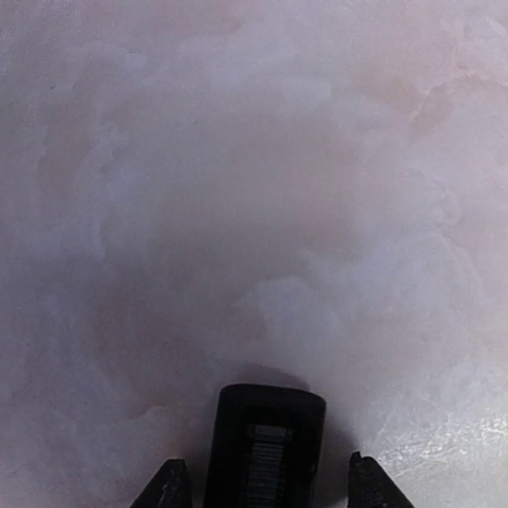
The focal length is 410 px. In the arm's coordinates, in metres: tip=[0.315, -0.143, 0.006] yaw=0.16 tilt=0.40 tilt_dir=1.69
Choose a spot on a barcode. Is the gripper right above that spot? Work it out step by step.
Barcode: pixel (264, 466)
Going straight down, the gripper lands at: (270, 477)
Error right in the picture ≈ -0.001 m
Error up in the picture ≈ 0.008 m
Picture right, in the arm's axes = (cos(yaw), sin(yaw)) = (cos(0.16), sin(0.16)) = (0.987, 0.159)
Picture up, in the arm's axes = (-sin(yaw), cos(yaw)) = (-0.159, 0.987)
Move = error right · picture right + error up · picture up = -0.001 · (0.987, 0.159) + 0.008 · (-0.159, 0.987) = (-0.002, 0.008) m
New position = tip + move = (0.315, -0.143) + (-0.002, 0.008) = (0.313, -0.135) m
Distance to move = √((-0.002)² + 0.008²) = 0.008 m
Lined up (within 0.02 m)? 0.008 < 0.02, so yes
